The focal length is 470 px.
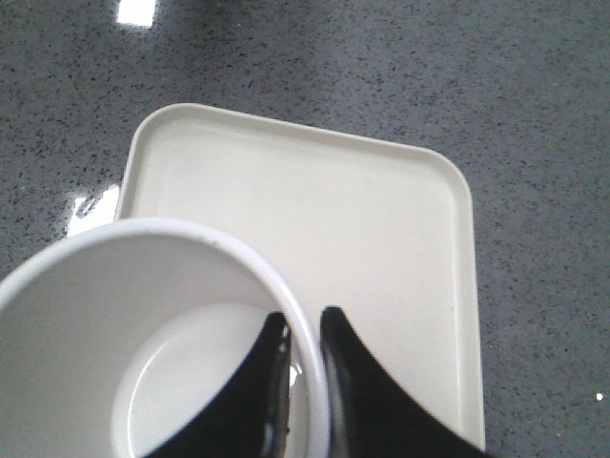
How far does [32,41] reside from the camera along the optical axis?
30.4 cm

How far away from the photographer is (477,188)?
342mm

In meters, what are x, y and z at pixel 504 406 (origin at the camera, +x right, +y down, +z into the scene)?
(0.125, 0.117, 0.293)

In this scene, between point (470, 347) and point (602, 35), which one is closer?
point (470, 347)

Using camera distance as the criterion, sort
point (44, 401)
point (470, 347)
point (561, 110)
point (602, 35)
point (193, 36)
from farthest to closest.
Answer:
point (602, 35) > point (561, 110) > point (193, 36) > point (470, 347) > point (44, 401)

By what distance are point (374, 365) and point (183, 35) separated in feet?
0.997

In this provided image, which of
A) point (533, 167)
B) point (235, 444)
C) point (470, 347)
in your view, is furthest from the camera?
point (533, 167)

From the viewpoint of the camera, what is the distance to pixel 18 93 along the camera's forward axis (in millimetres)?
290

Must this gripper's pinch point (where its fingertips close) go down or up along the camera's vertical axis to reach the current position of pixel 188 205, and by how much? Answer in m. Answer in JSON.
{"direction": "up", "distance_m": 0.039}

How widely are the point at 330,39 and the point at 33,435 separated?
315 mm

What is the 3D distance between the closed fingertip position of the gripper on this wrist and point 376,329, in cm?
18.1

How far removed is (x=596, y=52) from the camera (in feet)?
1.368

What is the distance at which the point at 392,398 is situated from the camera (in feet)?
0.248

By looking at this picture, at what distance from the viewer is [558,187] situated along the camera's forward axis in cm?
35.8

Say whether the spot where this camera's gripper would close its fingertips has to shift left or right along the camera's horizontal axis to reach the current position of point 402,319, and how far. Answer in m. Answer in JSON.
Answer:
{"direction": "right", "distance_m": 0.060}

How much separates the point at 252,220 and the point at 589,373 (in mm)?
245

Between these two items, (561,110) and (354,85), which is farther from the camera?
(561,110)

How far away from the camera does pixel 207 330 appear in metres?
0.162

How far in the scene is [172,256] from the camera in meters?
0.133

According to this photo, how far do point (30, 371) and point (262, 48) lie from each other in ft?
0.899

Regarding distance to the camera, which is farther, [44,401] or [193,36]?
[193,36]

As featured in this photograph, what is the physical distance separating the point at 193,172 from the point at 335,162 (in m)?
0.095

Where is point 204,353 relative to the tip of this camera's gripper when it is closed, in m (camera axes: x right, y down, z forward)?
(-0.036, 0.014, 0.043)

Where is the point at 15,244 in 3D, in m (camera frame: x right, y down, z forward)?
(-0.158, 0.015, 0.261)

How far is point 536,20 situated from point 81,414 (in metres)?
0.447

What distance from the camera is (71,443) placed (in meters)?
0.135

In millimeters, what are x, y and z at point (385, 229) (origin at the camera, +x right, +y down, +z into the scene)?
(56, 8, 313)
